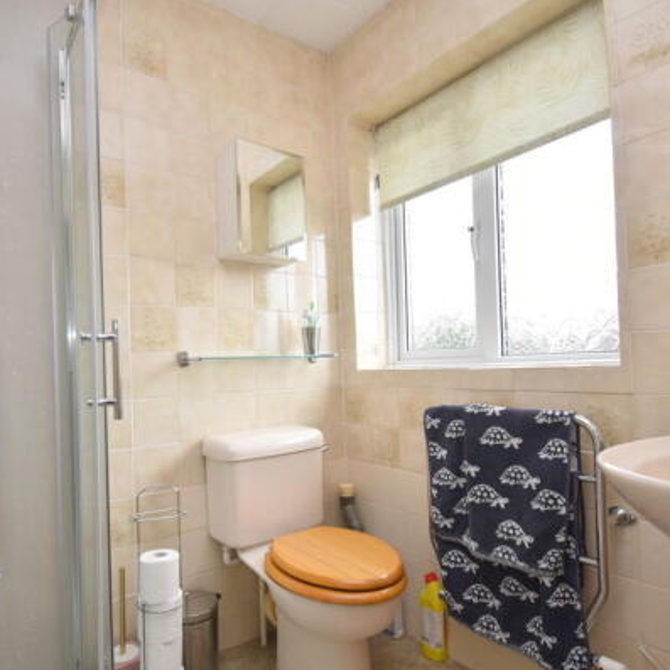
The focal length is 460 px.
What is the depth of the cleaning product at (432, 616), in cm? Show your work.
Opposite edges: (431, 571), (434, 661)
Actual size ~ 29.6 cm
Apparent size = sqrt((434 - 431)**2 + (661 - 571)**2) = 90 px
Depth = focal length * actual size / apparent size = 460 * 29.6 / 90 = 151.3 cm
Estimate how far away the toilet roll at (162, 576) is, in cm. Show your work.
Opposite edges: (159, 548), (159, 604)
Actual size ~ 15.9 cm
Apparent size = 604 - 548 = 56 px
Depth = focal length * actual size / apparent size = 460 * 15.9 / 56 = 130.6 cm
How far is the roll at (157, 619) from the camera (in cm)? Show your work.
Opposite edges: (182, 590), (139, 641)
Actual size ~ 18.2 cm
Apparent size = sqrt((182 - 139)**2 + (641 - 590)**2) = 67 px
Depth = focal length * actual size / apparent size = 460 * 18.2 / 67 = 125.0 cm
